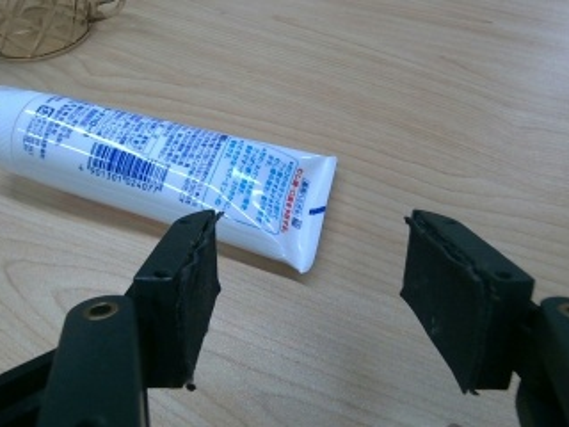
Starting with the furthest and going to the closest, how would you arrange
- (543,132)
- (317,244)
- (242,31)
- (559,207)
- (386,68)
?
(242,31), (386,68), (543,132), (559,207), (317,244)

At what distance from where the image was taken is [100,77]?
228 millimetres

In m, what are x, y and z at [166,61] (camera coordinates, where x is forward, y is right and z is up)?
(0.238, -0.073, 0.095)

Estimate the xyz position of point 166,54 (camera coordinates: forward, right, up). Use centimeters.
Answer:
(24.2, -7.5, 10.1)

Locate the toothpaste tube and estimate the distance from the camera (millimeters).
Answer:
(152, 168), 150 millimeters

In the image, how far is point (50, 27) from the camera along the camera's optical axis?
9.02 inches

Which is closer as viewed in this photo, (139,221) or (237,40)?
(139,221)

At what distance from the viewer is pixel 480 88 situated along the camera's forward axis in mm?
227

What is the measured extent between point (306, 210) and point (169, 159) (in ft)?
0.196

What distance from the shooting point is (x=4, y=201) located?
0.174m

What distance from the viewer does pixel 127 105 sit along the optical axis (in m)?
0.214

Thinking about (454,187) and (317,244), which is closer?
(317,244)

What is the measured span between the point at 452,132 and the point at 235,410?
170mm

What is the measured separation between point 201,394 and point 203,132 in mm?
103

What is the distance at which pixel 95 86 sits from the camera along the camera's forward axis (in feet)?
0.733

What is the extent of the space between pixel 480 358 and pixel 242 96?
0.184m

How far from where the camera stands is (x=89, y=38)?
0.252 meters

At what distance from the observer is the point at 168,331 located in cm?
7.0
